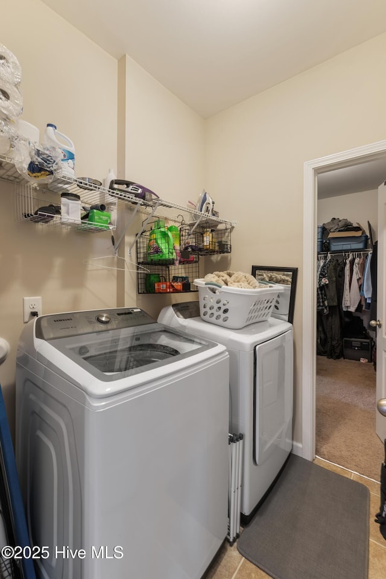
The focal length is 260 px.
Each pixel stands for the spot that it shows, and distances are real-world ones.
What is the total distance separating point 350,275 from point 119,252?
3746mm

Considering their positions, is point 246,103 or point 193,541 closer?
point 193,541

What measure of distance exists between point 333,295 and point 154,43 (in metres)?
3.91

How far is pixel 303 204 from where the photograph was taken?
1872 mm

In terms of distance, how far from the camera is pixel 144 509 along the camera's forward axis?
0.83 m

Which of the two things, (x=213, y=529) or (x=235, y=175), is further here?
(x=235, y=175)

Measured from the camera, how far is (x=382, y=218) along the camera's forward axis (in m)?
2.06

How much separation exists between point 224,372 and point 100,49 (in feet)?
6.93

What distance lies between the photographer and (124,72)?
1.72 metres

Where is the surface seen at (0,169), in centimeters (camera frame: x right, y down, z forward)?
(-85, -53, 115)

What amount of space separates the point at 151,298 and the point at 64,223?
817 millimetres

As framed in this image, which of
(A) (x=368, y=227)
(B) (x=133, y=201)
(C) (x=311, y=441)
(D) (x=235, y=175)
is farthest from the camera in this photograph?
(A) (x=368, y=227)

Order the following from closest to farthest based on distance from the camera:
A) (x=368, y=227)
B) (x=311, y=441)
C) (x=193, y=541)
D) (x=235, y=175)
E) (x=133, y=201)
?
(x=193, y=541) < (x=133, y=201) < (x=311, y=441) < (x=235, y=175) < (x=368, y=227)

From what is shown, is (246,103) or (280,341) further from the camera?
(246,103)

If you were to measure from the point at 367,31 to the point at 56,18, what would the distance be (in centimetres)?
182

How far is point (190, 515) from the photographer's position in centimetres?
102

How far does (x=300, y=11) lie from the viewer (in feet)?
4.77

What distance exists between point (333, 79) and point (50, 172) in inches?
75.6

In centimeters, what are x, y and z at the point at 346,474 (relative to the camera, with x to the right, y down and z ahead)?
(106, 128, 179)

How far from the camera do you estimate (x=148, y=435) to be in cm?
83

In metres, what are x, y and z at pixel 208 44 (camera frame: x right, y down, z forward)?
(0.10, -1.58, 1.67)

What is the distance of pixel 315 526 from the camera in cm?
141

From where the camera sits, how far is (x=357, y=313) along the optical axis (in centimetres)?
410
